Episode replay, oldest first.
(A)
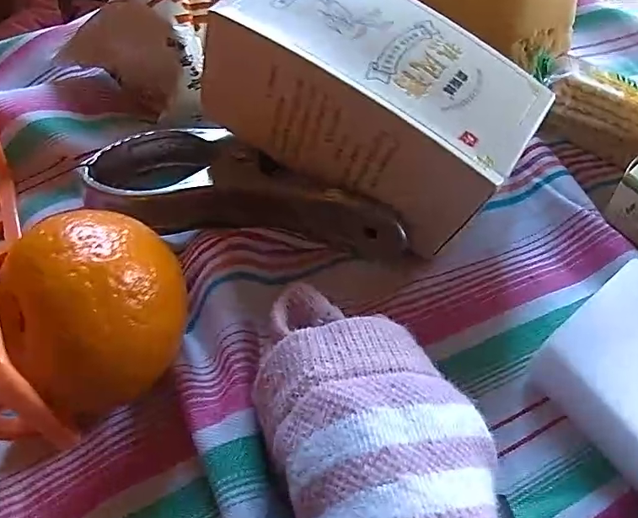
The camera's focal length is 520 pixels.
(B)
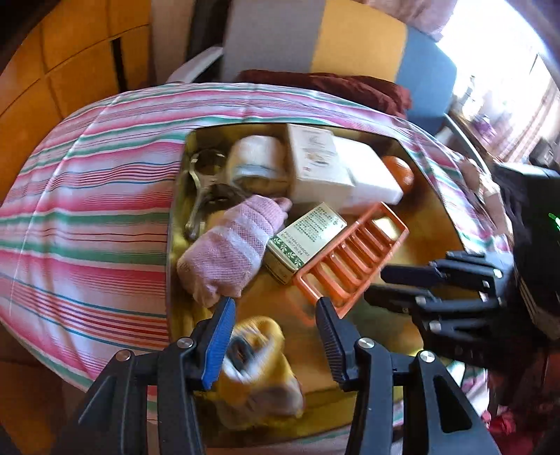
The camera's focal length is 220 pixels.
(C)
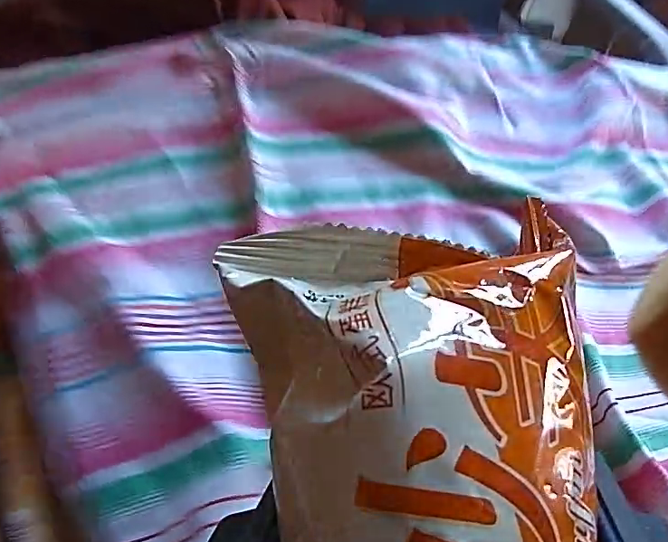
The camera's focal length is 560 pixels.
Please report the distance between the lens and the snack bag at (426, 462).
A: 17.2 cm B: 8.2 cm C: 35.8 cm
B
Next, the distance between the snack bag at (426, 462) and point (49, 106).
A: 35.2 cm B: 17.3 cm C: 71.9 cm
A
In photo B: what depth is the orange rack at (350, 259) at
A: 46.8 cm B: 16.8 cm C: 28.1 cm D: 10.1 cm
B
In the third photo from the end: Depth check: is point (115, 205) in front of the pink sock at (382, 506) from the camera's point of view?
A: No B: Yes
A
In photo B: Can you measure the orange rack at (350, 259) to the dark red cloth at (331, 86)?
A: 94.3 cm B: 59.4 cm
B
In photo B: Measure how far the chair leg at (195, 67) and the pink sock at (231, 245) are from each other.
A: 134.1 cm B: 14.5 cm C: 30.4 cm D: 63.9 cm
D
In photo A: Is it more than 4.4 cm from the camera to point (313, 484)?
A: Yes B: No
A
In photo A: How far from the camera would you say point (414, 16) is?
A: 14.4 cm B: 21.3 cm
A
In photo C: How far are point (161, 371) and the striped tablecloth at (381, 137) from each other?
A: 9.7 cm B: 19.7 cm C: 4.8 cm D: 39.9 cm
B
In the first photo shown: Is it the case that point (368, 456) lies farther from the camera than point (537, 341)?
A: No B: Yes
A
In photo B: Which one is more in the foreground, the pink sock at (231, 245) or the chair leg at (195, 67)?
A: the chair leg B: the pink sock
B
